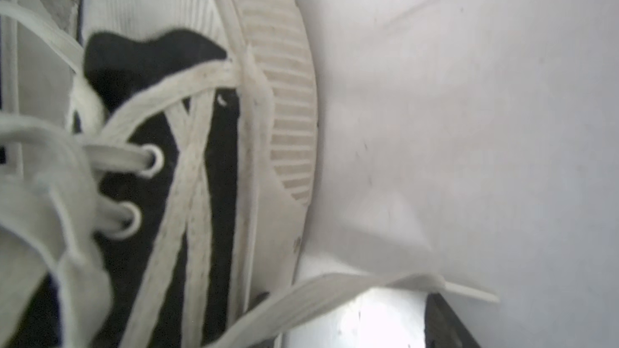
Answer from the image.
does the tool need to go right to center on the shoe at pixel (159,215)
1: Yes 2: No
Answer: 2: No
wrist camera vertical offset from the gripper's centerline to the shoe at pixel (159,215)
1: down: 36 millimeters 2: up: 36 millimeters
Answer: 2: up: 36 millimeters
